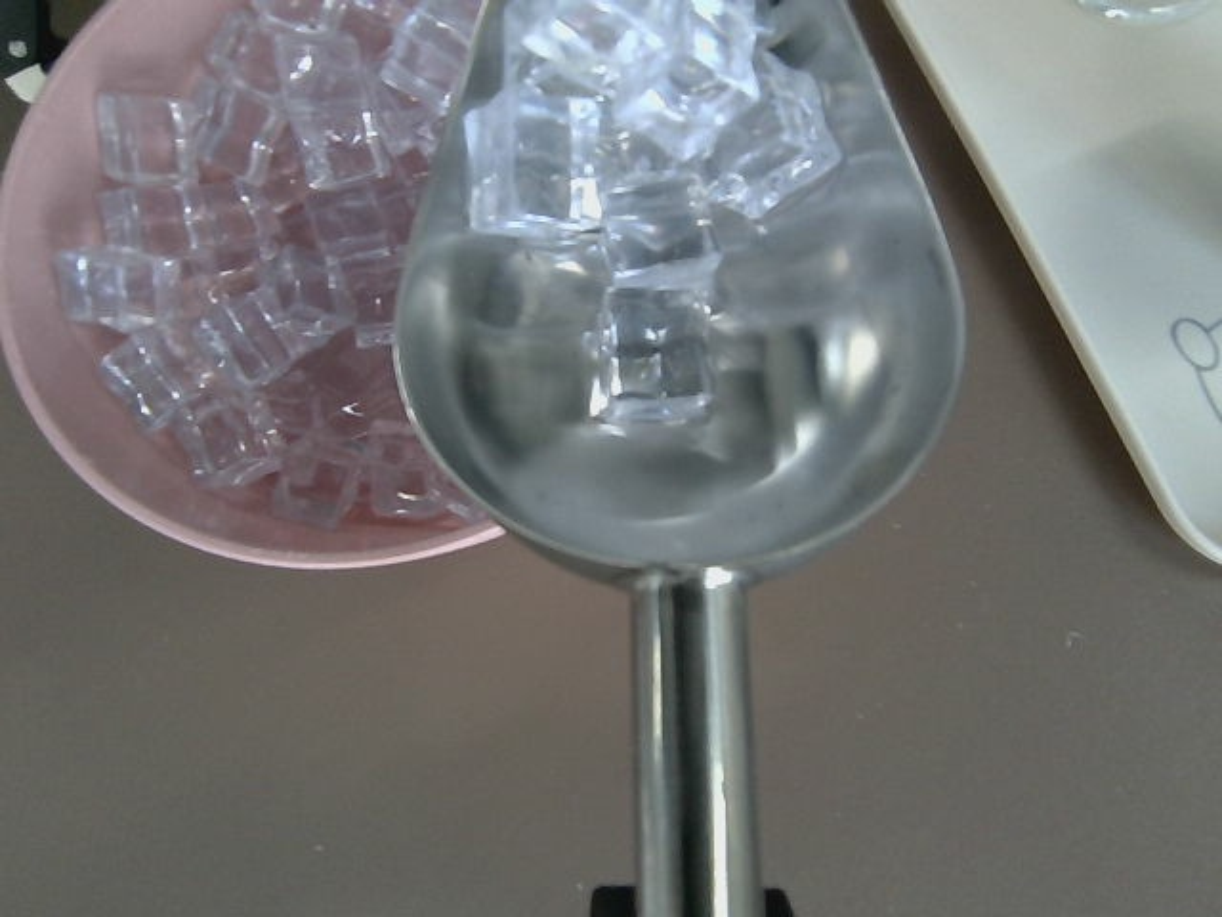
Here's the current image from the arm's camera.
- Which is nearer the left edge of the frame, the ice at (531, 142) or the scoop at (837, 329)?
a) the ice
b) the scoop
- a
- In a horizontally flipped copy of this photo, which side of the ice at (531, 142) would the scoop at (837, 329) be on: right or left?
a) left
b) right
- a
